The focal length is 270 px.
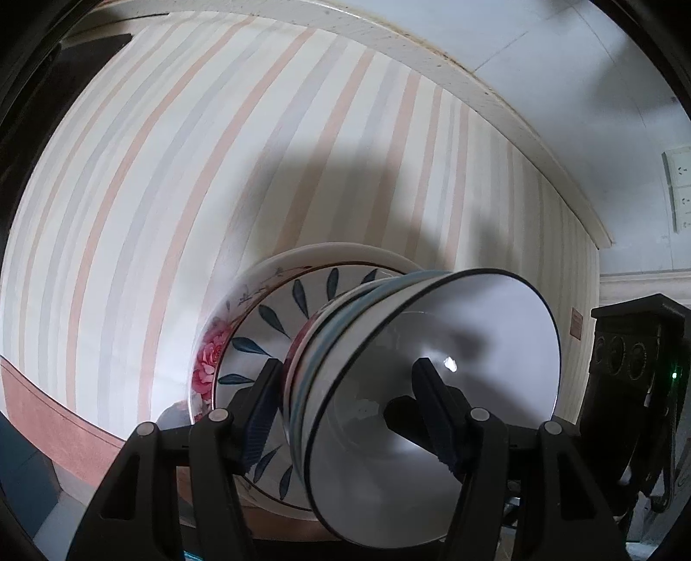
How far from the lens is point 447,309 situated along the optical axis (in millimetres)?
123

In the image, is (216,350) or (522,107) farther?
(522,107)

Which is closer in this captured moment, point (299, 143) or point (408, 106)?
point (299, 143)

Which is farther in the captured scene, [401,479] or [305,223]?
[305,223]

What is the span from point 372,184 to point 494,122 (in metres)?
0.277

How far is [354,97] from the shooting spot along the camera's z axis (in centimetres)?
21.4

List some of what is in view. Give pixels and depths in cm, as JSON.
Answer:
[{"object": "leaf-patterned plate", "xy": [276, 332], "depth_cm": 14.3}]

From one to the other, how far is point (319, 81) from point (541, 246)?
0.365 m

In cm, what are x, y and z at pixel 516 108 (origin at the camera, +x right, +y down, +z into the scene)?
(25.2, -27.5, 26.5)

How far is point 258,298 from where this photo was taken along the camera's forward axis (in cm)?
13.8

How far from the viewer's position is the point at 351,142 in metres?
0.210

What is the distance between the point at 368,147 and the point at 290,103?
0.084 meters

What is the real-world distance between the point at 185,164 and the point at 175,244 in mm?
65

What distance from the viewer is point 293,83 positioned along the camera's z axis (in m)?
0.192

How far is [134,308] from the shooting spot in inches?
5.73

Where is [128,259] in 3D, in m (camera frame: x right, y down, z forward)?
(-0.161, -0.024, 0.144)

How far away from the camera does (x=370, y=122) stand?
21.8cm

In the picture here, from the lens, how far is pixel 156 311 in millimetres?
152
